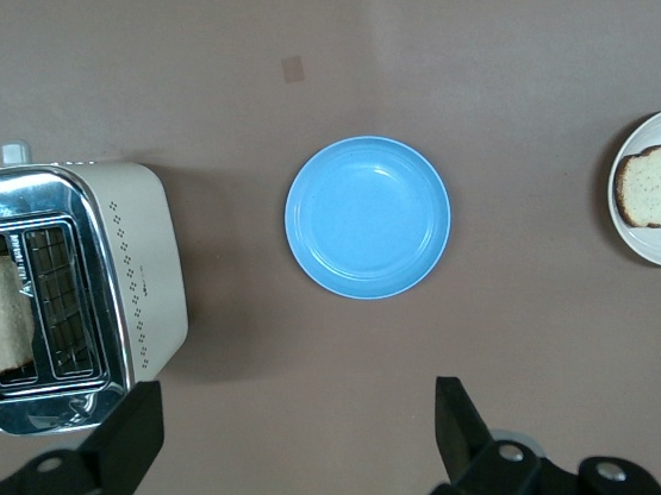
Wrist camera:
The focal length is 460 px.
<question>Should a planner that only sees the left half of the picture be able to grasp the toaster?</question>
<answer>Yes</answer>
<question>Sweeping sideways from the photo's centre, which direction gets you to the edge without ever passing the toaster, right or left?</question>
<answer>Right</answer>
